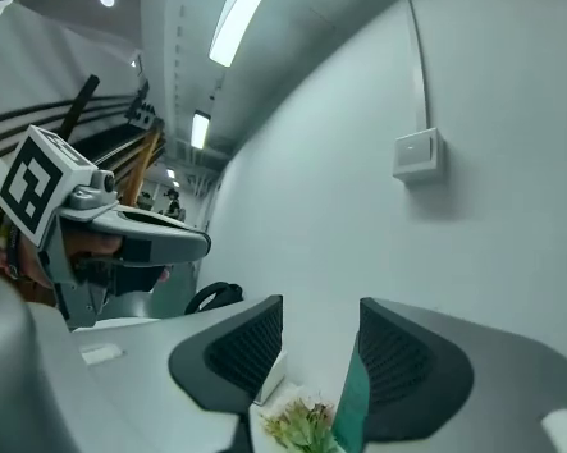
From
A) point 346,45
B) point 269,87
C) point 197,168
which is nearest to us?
point 346,45

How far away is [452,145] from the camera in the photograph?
0.23m

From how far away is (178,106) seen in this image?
7.881ft

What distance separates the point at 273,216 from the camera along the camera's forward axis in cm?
87.0

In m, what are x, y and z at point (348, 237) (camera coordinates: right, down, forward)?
(0.150, 0.027, 0.432)

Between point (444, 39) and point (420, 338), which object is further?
point (444, 39)

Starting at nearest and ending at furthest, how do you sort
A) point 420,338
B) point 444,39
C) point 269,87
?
point 420,338, point 444,39, point 269,87

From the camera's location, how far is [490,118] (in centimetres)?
16.9

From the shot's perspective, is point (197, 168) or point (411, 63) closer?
point (411, 63)

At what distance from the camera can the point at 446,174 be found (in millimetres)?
243

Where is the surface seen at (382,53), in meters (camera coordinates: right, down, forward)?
(0.294, -0.562, 0.424)

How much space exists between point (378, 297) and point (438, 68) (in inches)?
20.31

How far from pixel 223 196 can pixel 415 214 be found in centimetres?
260.2

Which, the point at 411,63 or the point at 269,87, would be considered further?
the point at 269,87

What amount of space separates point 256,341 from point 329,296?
0.40 metres

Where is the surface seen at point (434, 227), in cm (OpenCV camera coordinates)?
(24.1, 0.7, 25.4)

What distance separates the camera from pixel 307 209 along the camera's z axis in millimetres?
623

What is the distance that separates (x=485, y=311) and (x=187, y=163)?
4975mm

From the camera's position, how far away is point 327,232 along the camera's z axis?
0.51 m

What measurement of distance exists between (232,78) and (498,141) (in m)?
2.25

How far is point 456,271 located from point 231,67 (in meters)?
2.21

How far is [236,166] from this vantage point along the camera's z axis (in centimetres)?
232.1

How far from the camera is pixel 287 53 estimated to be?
1231mm
